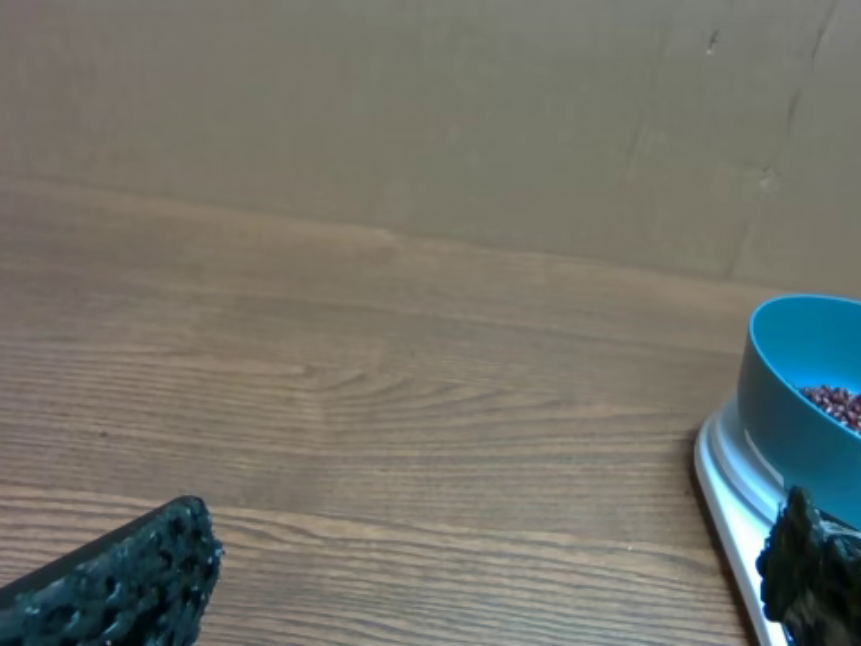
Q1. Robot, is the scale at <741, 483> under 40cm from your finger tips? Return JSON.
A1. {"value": true}

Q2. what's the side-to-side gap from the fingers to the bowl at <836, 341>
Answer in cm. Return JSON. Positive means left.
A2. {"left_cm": -21.8}

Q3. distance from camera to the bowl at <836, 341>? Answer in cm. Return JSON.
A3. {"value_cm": 37.8}

